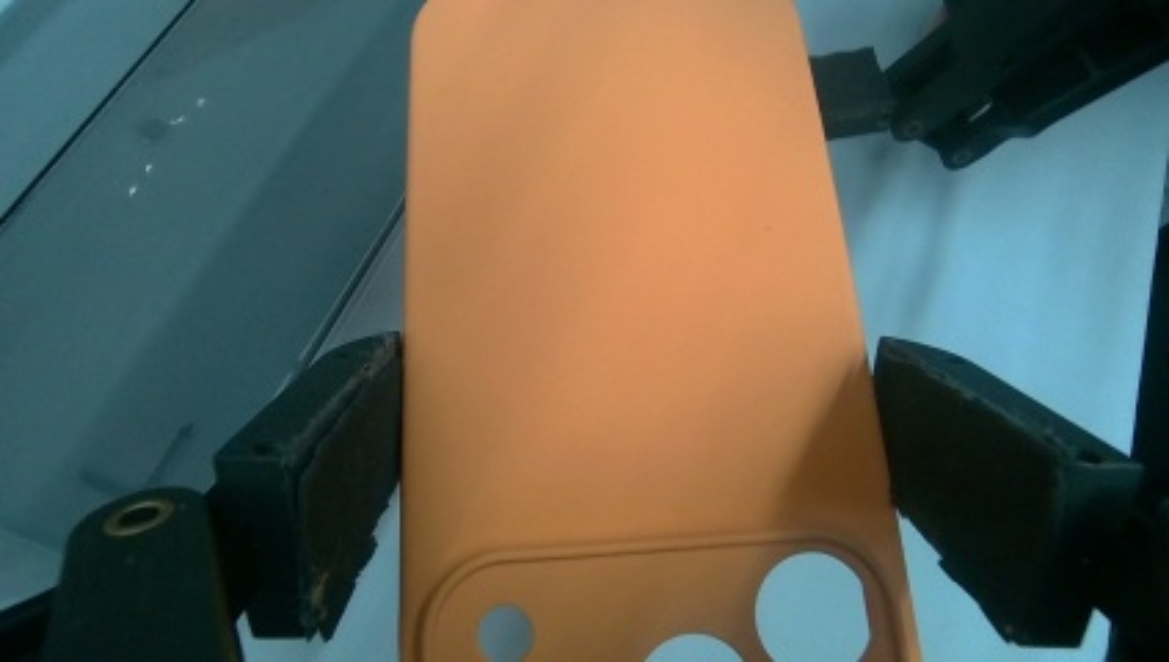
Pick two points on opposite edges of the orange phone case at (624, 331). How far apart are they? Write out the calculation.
Physical size ≈ 6.5 cm
Endpoints: (406, 331), (861, 331)
Apparent size = 861 - 406 = 455 px
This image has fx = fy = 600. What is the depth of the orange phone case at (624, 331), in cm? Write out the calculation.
Distance from the camera = focal length × physical size / apparent size = 600 × 6.5 / 455 = 8.6 cm
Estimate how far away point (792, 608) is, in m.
0.162
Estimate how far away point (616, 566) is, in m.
0.076
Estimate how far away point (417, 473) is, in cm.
8.1
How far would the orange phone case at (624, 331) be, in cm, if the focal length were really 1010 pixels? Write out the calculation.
Distance from the camera = focal length × physical size / apparent size = 1010 × 6.5 / 455 = 14.4 cm
